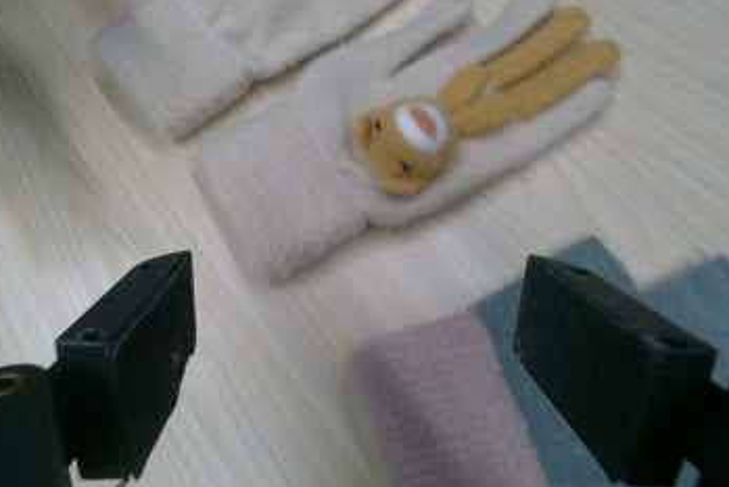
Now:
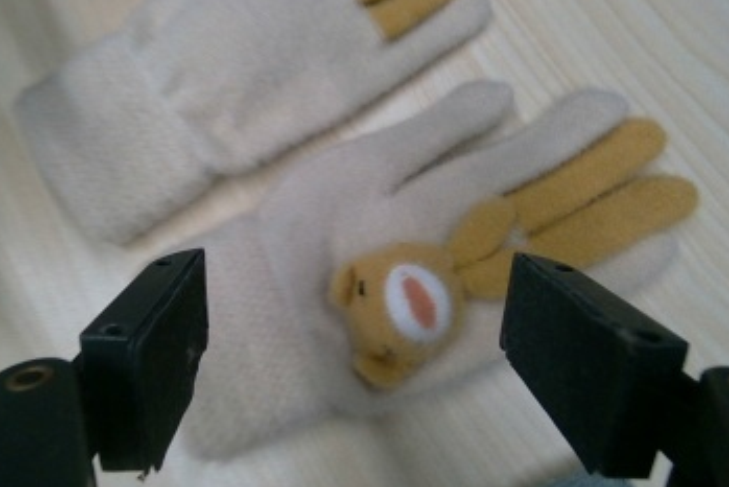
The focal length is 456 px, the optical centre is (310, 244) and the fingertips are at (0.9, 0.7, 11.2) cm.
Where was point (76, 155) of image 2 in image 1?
[145, 67]
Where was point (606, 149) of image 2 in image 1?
[547, 28]
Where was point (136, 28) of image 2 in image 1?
out of view
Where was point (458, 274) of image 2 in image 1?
[449, 113]
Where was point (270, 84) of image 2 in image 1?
[289, 11]
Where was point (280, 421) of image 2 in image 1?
[327, 230]
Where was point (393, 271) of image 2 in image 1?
[399, 107]
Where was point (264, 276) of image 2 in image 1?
[300, 136]
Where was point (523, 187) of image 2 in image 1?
[489, 61]
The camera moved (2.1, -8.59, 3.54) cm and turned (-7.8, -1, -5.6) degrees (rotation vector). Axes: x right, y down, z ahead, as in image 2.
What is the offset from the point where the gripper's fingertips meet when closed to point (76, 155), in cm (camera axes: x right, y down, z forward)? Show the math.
In image 1: (145, 67)
Lens distortion: small
Without the rotation = (145, 67) rotated by (7.8, 1, 5.6) degrees = (165, -24)
Shift in y = -24 - 155 = -179 px
Pixels from centre = -24 - 244 = -268 px
Depth = (focal length · move down - pixels from centre · move ahead) / shift = (456 · (-8.59) - (-268) · 3.54) / (-179) = (-3917.04 - (-948.72)) / (-179) = -2968.32 / (-179) = 16.6 cm
Right of the camera = (x - centre x) · depth / focal length = (76 - 310) · 16.6 / 456 = -8.5 cm
Down from the camera = (y - centre y) · depth / focal length = (155 - 244) · 16.6 / 456 = -3.2 cm
Offset = (right, down, depth) - fingertips = (-8.5, -3.2, 16.6) - (0.9, 0.7, 11.2) = (-9.4, -3.9, 5.4) cm
Would the fingertips close on that exact spot? no
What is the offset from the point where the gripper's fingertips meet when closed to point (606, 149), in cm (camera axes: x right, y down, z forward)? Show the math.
In image 1: (547, 28)
Lens distortion: small
Without the rotation = (547, 28) rotated by (7.8, 1, 5.6) degrees = (601, -29)
Shift in y = -29 - 149 = -178 px
Pixels from centre = -29 - 244 = -273 px
Depth = (focal length · move down - pixels from centre · move ahead) / shift = (456 · (-8.59) - (-273) · 3.54) / (-178) = (-3917.04 - (-966.42)) / (-178) = -2950.62 / (-178) = 16.6 cm
Right of the camera = (x - centre x) · depth / focal length = (606 - 310) · 16.6 / 456 = 10.8 cm
Down from the camera = (y - centre y) · depth / focal length = (149 - 244) · 16.6 / 456 = -3.5 cm
Offset = (right, down, depth) - fingertips = (10.8, -3.5, 16.6) - (0.9, 0.7, 11.2) = (9.9, -4.2, 5.4) cm
Would the fingertips close on that exact spot? no
